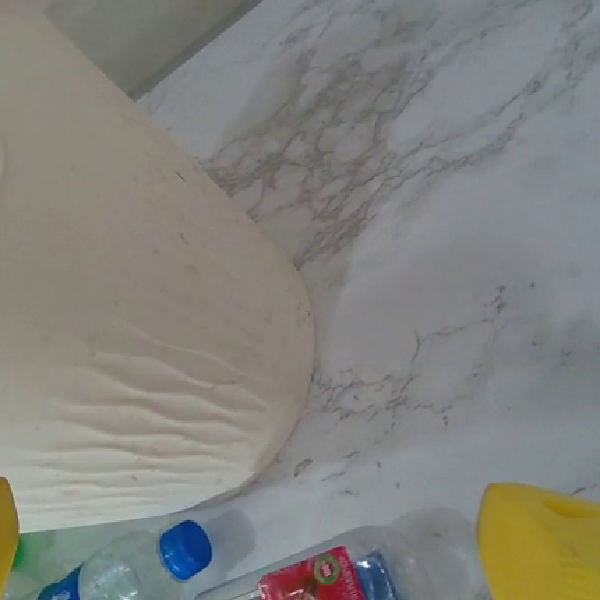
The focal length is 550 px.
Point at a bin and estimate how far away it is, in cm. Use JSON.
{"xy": [78, 336], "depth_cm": 18.6}
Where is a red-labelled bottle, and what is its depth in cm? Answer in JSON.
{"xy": [321, 588], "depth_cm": 25.8}
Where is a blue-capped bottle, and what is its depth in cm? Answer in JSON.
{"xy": [126, 578], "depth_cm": 32.8}
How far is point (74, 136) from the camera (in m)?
0.183
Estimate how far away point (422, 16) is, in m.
0.394
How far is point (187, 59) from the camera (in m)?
0.533
